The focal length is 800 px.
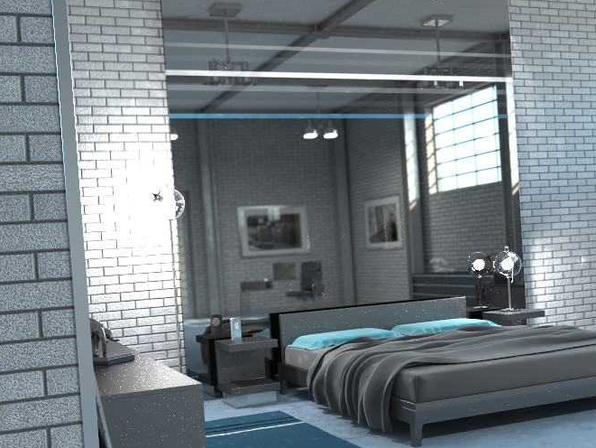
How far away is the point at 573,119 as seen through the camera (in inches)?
326

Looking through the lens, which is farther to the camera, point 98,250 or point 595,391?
point 98,250

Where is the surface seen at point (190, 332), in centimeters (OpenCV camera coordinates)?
(-88, 89, 651)

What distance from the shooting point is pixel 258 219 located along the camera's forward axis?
678 cm

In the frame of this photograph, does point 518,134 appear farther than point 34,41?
Yes

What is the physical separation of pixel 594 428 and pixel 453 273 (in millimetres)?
2835

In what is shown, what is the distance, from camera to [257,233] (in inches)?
267

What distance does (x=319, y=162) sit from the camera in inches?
277

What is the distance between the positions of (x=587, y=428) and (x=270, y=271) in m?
2.95

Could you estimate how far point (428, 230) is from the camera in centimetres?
740

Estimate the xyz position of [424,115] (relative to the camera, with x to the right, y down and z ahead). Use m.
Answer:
(1.16, -1.00, 7.45)

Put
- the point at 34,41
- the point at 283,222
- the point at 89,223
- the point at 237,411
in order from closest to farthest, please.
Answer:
the point at 34,41 → the point at 237,411 → the point at 89,223 → the point at 283,222

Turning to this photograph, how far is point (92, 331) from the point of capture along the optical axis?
4.02 meters

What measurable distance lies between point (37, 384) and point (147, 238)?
15.4 ft

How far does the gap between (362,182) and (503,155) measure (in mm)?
1549

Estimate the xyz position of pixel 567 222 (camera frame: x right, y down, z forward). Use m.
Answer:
(2.75, -0.01, 8.20)

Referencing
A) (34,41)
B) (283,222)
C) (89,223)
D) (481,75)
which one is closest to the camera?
(34,41)

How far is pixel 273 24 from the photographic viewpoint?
693 centimetres

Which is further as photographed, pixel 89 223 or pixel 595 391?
pixel 89 223

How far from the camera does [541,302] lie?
8.03m

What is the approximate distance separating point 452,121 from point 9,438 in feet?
20.4

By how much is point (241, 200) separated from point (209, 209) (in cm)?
29

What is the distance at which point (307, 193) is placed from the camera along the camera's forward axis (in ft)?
22.9
